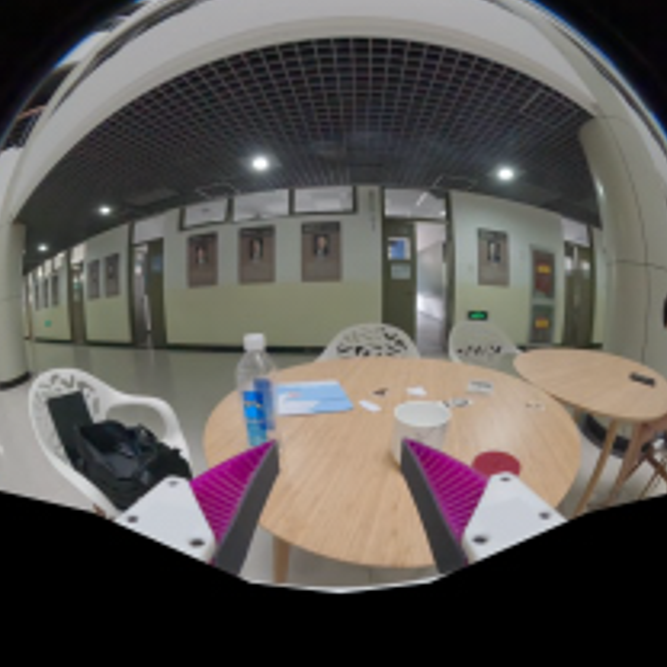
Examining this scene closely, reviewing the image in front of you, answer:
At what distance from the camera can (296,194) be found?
156.75 inches

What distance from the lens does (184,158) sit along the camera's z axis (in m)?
2.237

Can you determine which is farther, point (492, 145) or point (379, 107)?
point (492, 145)

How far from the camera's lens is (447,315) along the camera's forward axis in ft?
14.185

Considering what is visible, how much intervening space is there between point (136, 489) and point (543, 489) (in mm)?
848

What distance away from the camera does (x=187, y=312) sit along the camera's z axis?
14.571ft

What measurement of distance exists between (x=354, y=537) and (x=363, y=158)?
346.9 centimetres

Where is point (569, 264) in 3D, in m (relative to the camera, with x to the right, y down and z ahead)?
(4.612, -1.393, 3.876)

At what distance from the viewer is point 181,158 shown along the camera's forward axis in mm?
2223

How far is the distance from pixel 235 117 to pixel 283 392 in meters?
2.283

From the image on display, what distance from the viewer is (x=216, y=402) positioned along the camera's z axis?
8.323 feet

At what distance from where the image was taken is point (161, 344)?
15.073ft

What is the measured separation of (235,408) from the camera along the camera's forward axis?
0.648 metres

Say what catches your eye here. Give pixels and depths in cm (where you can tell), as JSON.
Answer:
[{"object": "round wooden table", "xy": [341, 479], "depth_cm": 39.6}, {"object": "clear water bottle", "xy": [258, 389]}, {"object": "red cup", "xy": [495, 469], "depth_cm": 36.5}, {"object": "blue paper", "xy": [312, 399], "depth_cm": 71.0}, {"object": "white cup", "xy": [421, 412], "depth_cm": 41.9}]

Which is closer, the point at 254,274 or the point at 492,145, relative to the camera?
the point at 492,145

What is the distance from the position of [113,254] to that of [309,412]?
5983 millimetres

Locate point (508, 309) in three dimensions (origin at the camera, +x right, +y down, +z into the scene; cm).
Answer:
(301.9, -43.2, 417.4)

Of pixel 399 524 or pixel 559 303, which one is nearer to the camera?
pixel 399 524
